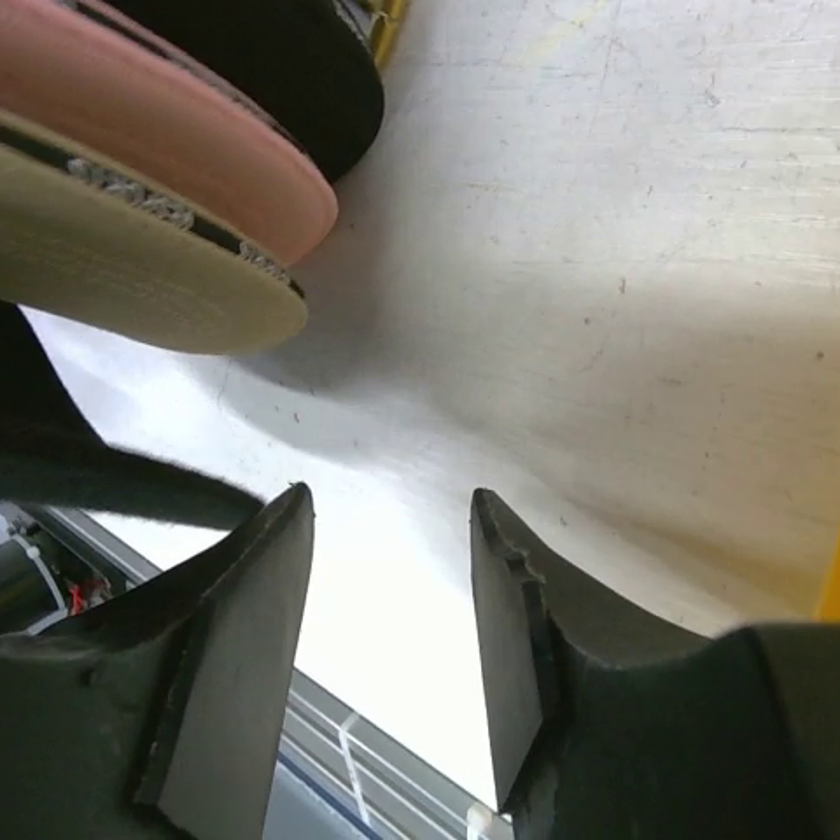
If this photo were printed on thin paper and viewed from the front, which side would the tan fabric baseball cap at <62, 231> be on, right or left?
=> left
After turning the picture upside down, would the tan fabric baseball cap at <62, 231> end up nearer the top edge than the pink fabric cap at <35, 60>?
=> yes
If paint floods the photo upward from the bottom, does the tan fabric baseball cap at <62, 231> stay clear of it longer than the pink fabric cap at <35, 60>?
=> no
